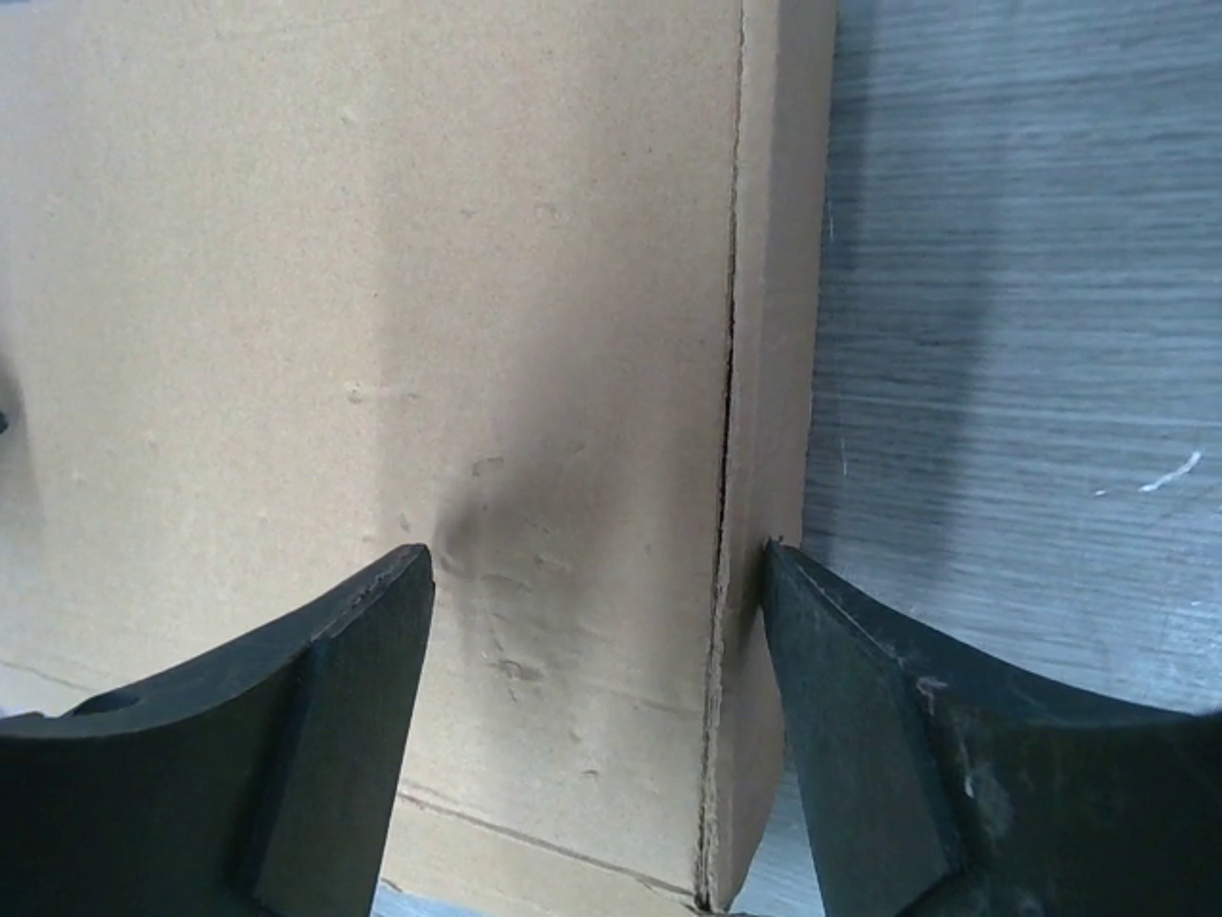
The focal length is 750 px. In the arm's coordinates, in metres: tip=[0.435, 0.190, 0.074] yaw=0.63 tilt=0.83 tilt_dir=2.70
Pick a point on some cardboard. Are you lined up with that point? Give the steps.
Cardboard: at (375, 276)
Spot straight below the gripper: (589, 557)
Gap right in the picture ≈ -0.044 m
Gap up in the picture ≈ 0.055 m
Picture right, in the arm's axes = (cos(yaw), sin(yaw)) = (cos(0.63), sin(0.63)) = (0.808, 0.589)
Picture up, in the arm's axes = (-sin(yaw), cos(yaw)) = (-0.589, 0.808)
Move = gap right * picture right + gap up * picture up = -0.044 * (0.808, 0.589) + 0.055 * (-0.589, 0.808) = (-0.068, 0.019) m
New position = tip + move = (0.435, 0.190) + (-0.068, 0.019) = (0.367, 0.209) m
Distance to move = sqrt((-0.068)^2 + 0.019^2) = 0.071 m
Lined up (within 0.02 m)? 0.071 >= 0.02, so no
